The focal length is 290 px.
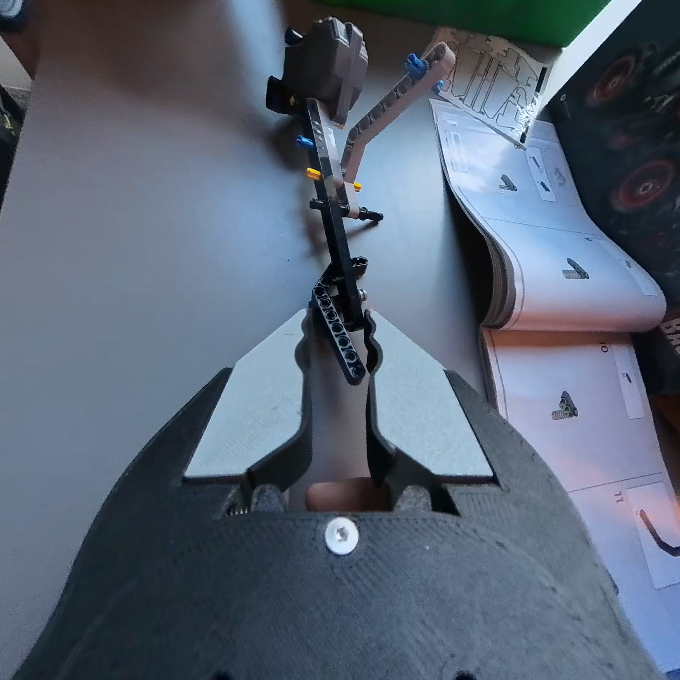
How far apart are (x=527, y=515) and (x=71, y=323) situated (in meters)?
0.180

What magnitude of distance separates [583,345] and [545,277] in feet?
0.235

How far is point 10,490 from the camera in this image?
111mm

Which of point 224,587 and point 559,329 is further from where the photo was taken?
point 559,329

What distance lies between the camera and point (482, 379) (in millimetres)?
176

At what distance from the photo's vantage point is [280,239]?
0.165 meters

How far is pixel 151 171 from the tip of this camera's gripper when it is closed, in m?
0.128

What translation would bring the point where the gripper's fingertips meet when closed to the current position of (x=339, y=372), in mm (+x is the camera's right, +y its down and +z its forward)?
(0, 31, 2)

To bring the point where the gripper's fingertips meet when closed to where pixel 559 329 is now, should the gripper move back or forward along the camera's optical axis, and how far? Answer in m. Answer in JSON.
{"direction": "forward", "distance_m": 0.027}

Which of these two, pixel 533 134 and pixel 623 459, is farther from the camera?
pixel 533 134

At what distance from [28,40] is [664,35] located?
50.4cm

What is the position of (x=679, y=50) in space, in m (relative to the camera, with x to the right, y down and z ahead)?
(0.210, -0.180, 0.177)

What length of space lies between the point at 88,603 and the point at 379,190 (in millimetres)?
213

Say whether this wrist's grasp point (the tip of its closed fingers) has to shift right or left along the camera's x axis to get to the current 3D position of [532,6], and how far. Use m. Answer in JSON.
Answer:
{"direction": "right", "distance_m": 0.164}

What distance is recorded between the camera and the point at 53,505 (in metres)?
0.113

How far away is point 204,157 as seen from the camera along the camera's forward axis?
16.5 centimetres

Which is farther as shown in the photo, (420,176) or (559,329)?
(420,176)

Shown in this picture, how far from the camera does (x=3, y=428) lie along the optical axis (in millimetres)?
115

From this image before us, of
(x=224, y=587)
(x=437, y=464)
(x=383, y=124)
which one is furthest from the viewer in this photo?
(x=383, y=124)

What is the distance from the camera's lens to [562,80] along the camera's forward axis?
0.272 meters

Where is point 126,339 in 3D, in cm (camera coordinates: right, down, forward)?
(-10.0, 0.0, 13.3)

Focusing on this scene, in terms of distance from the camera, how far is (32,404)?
11.9 cm

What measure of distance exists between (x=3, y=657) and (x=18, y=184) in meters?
0.193

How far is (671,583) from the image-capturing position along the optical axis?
170 mm

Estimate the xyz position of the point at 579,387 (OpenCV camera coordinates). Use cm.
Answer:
(15.6, 3.1, 18.7)

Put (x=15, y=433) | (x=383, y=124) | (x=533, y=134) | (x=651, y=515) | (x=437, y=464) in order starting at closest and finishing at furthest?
(x=437, y=464) → (x=15, y=433) → (x=383, y=124) → (x=651, y=515) → (x=533, y=134)
